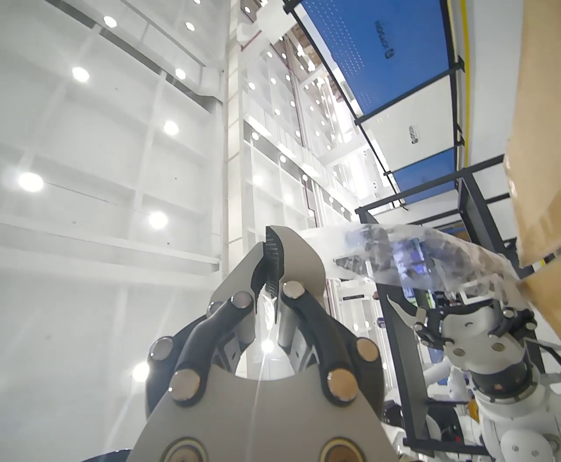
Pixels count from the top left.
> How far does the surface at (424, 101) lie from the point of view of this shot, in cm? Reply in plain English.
The distance from the camera to the surface at (424, 101) is 203.5 cm.
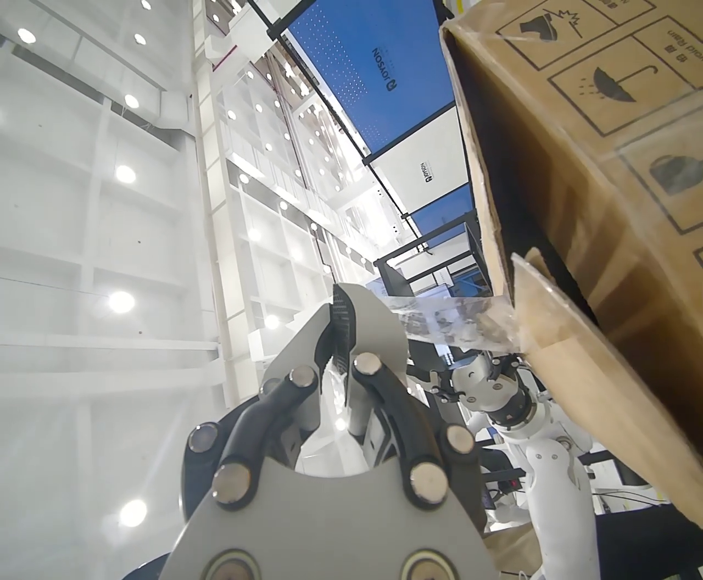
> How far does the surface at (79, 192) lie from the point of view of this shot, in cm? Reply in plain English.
The distance from the camera to the surface at (79, 192) is 339.8 cm.
